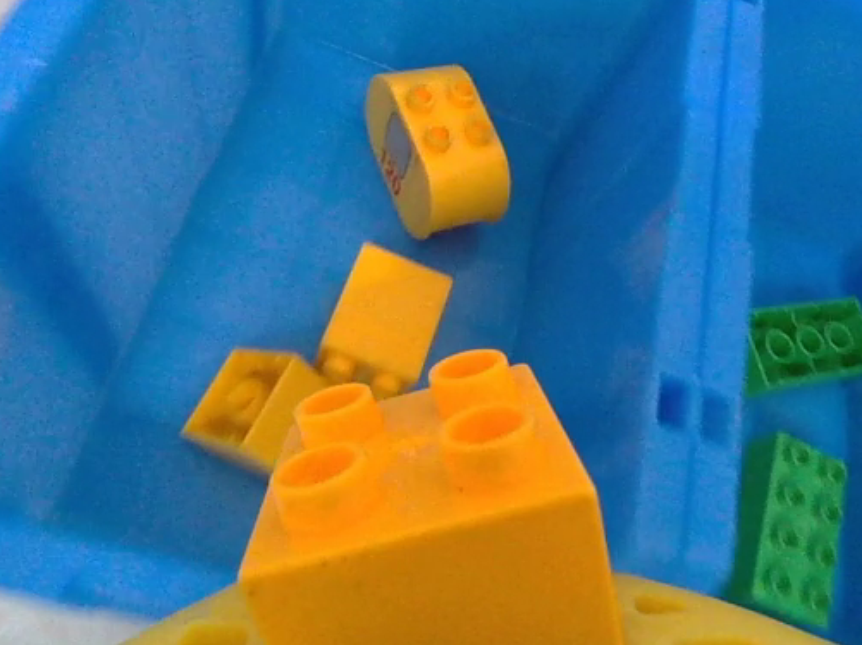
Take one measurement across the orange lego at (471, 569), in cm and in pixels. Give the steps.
Actual size ≈ 3.1 cm
Edges: (251, 610), (605, 545)
Size in the image = √((605 - 251)² + (610 - 545)²) = 360 px
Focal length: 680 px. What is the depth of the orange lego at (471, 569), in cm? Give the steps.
Distance = focal length × actual size / size in the image = 680 × 3.1 / 360 = 5.9 cm
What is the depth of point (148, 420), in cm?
21.1
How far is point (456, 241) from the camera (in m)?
0.264
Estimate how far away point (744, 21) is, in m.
0.188
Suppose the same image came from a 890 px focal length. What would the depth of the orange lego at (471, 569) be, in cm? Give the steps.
Distance = focal length × actual size / size in the image = 890 × 3.1 / 360 = 7.7 cm
